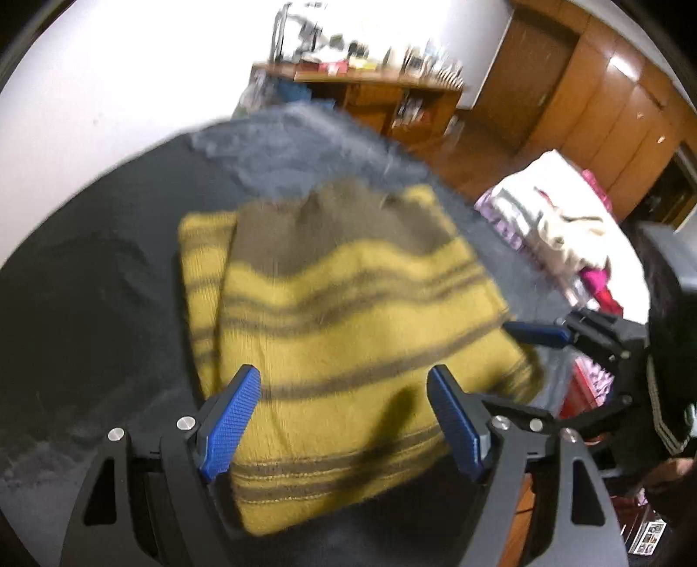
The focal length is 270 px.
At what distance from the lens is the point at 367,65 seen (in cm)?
117.2

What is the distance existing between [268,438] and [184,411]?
104mm

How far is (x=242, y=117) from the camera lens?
386mm

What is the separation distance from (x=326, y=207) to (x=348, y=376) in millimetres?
123

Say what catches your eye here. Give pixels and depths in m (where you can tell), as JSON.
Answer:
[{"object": "dark blanket", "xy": [96, 279]}, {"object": "sweater", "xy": [344, 314], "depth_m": 0.154}, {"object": "wooden shelf", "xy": [375, 96], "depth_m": 1.185}]

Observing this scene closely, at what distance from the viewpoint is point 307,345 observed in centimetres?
15.1

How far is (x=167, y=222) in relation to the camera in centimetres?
25.1

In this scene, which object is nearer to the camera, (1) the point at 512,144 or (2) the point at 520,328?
(2) the point at 520,328

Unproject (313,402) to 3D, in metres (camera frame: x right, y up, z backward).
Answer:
(-0.016, -0.057, -0.134)

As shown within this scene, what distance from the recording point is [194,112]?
3.398ft

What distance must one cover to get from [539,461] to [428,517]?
170mm

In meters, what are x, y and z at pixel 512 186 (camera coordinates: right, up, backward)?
(0.588, 0.377, -0.740)

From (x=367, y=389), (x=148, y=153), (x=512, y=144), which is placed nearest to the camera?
(x=367, y=389)

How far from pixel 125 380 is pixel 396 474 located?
22.7 centimetres

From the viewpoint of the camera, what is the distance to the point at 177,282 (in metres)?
0.22

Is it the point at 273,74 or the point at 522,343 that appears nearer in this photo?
the point at 522,343

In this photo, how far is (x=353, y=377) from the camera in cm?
14.0

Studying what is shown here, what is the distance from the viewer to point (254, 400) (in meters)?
0.11
